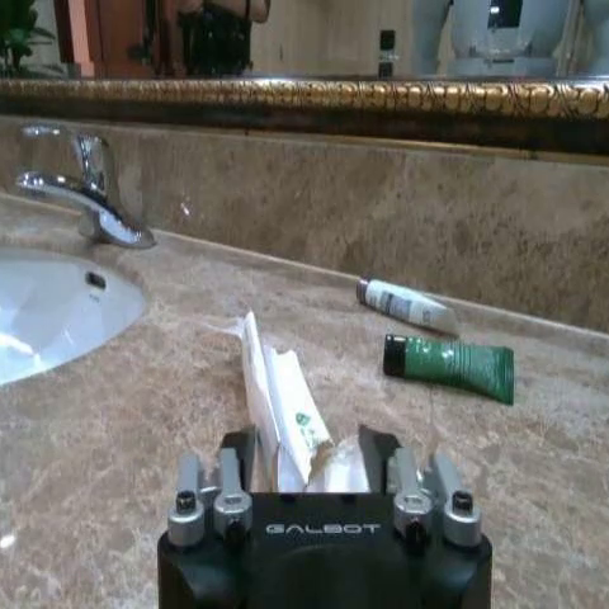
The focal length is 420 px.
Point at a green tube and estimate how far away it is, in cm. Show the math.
Pixel: (477, 368)
Edges: (383, 360), (513, 376)
Apparent size = √((513 − 383)² + (376 − 360)²) = 131 px
True size ≈ 9.8 cm
Distance = focal length × true size / apparent size = 420 × 9.8 / 131 = 31.4 cm
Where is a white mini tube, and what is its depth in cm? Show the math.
Pixel: (401, 303)
Edges: (356, 288), (457, 322)
Apparent size = √((457 − 356)² + (322 − 288)²) = 107 px
True size ≈ 10.8 cm
Distance = focal length × true size / apparent size = 420 × 10.8 / 107 = 42.4 cm
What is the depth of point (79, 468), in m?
0.24
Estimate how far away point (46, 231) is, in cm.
67.7
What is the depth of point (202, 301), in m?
0.46
